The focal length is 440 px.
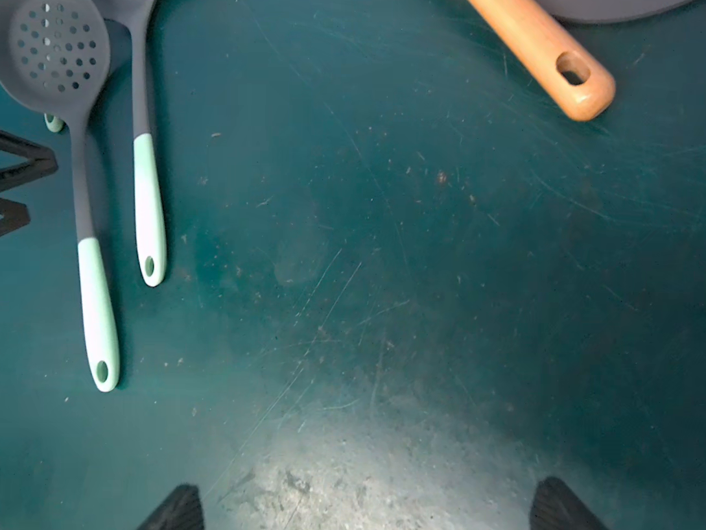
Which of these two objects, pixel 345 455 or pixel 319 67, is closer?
pixel 345 455

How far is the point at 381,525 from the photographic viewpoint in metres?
0.203

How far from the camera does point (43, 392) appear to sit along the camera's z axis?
1.054 ft

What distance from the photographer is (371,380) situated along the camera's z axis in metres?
0.220

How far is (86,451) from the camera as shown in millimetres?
291

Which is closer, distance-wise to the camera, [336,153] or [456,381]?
[456,381]

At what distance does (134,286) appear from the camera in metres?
0.305

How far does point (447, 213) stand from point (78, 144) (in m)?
0.306

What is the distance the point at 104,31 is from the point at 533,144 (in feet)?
1.152

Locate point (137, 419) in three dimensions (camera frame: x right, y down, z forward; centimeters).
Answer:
(-13.8, 9.1, 27.9)

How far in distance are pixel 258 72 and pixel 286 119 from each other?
0.150 ft

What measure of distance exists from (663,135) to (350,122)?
156 millimetres

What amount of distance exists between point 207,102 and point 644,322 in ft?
0.964

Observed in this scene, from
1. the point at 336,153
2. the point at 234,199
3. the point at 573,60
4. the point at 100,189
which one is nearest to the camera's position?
the point at 573,60

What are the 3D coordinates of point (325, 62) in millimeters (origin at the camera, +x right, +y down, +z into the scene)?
(-18, -120, 276)

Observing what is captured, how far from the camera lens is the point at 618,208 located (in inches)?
7.52

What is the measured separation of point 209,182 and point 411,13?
16.2 centimetres

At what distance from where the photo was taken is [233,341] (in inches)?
10.24

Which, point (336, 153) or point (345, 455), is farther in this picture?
point (336, 153)

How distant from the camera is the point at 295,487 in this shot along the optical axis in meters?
0.225

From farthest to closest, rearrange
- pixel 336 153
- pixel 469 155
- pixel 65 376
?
pixel 65 376 → pixel 336 153 → pixel 469 155

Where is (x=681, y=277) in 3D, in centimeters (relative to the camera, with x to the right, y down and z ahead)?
(13.3, 0.5, 17.6)

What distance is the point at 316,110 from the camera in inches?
10.68
